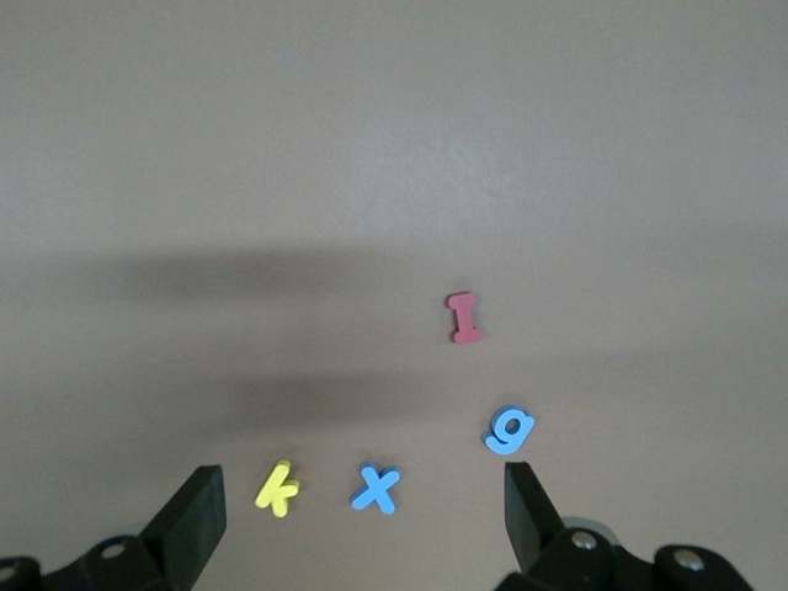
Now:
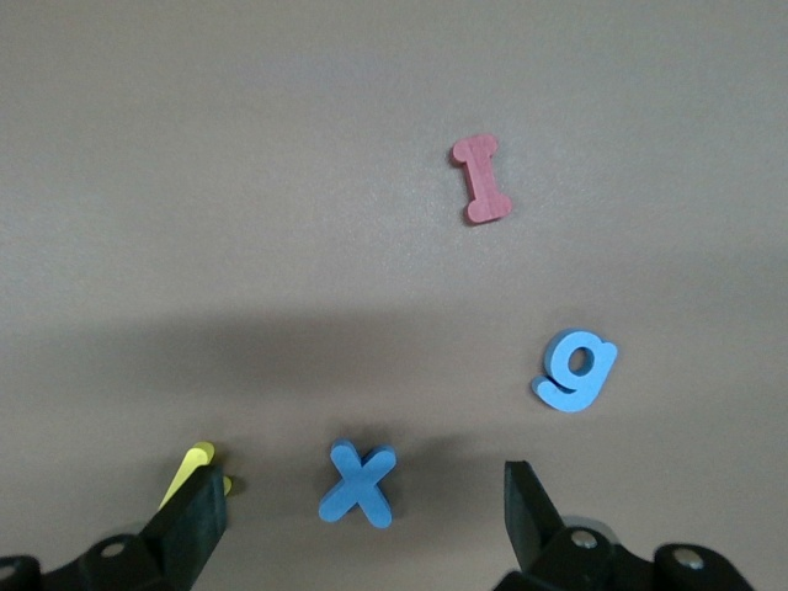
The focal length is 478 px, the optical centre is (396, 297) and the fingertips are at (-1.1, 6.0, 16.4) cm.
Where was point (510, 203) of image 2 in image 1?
[480, 334]
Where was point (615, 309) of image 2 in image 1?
[536, 396]
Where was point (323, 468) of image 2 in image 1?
[356, 478]
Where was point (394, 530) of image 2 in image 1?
[395, 515]
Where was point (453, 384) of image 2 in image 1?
[436, 434]
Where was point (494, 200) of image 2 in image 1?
[470, 332]
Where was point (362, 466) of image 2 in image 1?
[379, 479]
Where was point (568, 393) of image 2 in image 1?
[503, 444]
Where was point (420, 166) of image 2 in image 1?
[426, 307]
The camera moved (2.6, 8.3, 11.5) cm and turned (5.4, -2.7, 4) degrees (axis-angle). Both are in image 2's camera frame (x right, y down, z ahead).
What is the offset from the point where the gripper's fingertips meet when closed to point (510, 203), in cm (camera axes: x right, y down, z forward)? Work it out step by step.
Same point in image 1: (480, 334)
Lens distortion: small
Corrected for the turn = (480, 334) rotated by (-5.4, 2.7, -4) degrees = (509, 373)
Parallax in y = 373 - 203 = 170 px
Pixels from centre = 373 - 297 = 76 px
Depth = (focal length × move down - pixels from centre × move ahead) / parallax = (478 × 8.3 - 76 × 11.5) / 170 = (3967.4 - 874) / 170 = 3093.4 / 170 = 18.2 cm
Right of the camera = (x - centre x) × depth / focal length = (510 - 396) × 18.2 / 478 = 4.3 cm
Down from the camera = (y - centre y) × depth / focal length = (203 - 297) × 18.2 / 478 = -3.6 cm
From the fingertips = (right, down, depth) - fingertips = (4.3, -3.6, 18.2) - (-1.1, 6.0, 16.4) = (5.4, -9.6, 1.8) cm
Is that point where the fingertips would close? no
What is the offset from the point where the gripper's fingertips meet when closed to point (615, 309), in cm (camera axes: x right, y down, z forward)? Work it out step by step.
Same point in image 1: (536, 396)
Lens distortion: small
Corrected for the turn = (536, 396) rotated by (-5.4, 2.7, -4) degrees = (573, 435)
Parallax in y = 435 - 309 = 126 px
Pixels from centre = 435 - 297 = 138 px
Depth = (focal length × move down - pixels from centre × move ahead) / parallax = (478 × 8.3 - 138 × 11.5) / 126 = (3967.4 - 1587) / 126 = 2380.4 / 126 = 18.9 cm
Right of the camera = (x - centre x) × depth / focal length = (615 - 396) × 18.9 / 478 = 8.7 cm
Down from the camera = (y - centre y) × depth / focal length = (309 - 297) × 18.9 / 478 = 0.5 cm
From the fingertips = (right, down, depth) - fingertips = (8.7, 0.5, 18.9) - (-1.1, 6.0, 16.4) = (9.8, -5.5, 2.5) cm
Is that point where the fingertips would close? no
